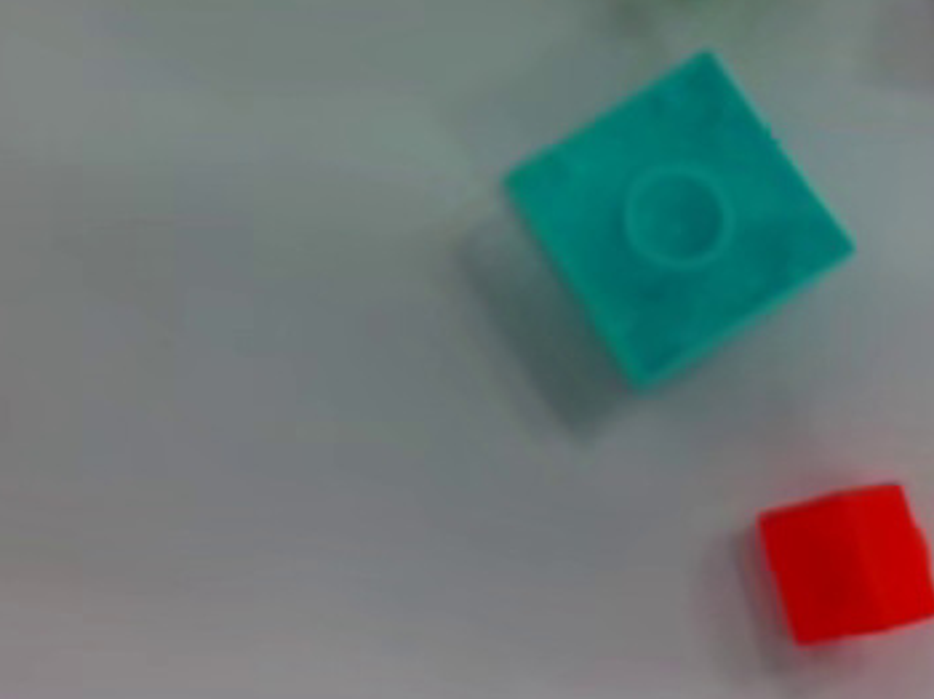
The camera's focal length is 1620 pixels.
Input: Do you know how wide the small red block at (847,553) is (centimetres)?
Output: roughly 1.8 cm
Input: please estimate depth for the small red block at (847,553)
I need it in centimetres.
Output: roughly 18.8 cm
